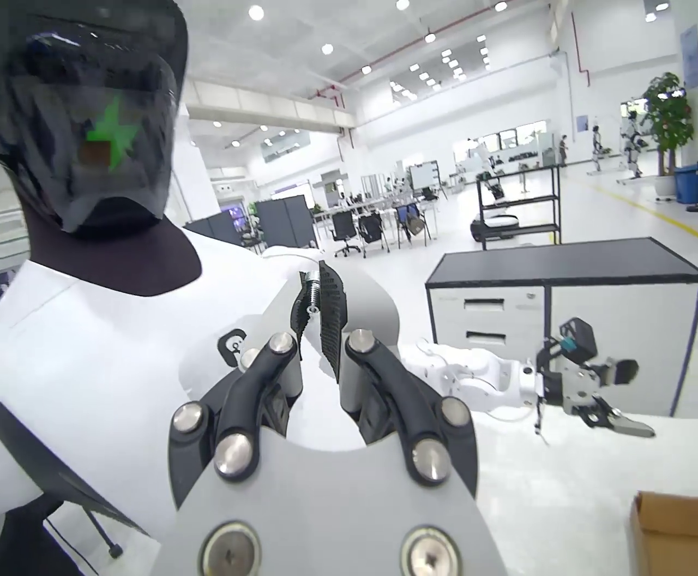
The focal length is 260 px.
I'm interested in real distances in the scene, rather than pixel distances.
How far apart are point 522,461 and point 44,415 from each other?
721 millimetres

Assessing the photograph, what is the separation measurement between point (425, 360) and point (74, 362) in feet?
1.626

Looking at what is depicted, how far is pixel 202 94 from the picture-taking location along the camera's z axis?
14.466 feet

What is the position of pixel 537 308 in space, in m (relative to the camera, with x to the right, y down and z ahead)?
(0.615, 0.085, 0.757)

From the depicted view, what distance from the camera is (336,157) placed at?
670.2 cm

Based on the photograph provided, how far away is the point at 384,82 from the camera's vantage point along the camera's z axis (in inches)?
247.19

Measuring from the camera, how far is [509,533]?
39.8 cm

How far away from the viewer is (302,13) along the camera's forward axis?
3990mm

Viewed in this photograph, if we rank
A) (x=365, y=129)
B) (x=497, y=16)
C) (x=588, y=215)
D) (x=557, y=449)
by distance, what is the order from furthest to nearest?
1. (x=365, y=129)
2. (x=497, y=16)
3. (x=588, y=215)
4. (x=557, y=449)

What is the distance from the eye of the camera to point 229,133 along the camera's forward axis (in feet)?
19.331

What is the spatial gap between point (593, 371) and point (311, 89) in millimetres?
7560

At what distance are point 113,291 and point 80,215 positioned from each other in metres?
0.078

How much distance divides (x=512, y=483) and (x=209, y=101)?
5905mm

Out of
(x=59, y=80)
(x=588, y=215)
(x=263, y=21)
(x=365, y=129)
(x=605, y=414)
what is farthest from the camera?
(x=365, y=129)

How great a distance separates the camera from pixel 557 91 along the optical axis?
4.893 metres

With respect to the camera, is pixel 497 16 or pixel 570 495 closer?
pixel 570 495

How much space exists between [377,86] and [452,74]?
1781mm

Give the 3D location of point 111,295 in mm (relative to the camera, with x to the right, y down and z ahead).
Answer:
(-187, 13, 219)

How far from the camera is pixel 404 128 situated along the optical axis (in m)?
6.465

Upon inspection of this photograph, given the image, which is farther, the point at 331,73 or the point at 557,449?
the point at 331,73

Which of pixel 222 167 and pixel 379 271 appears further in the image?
pixel 222 167

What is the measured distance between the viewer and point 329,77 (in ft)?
19.339

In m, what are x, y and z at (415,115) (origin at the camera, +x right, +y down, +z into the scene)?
(2.011, -4.032, 6.249)
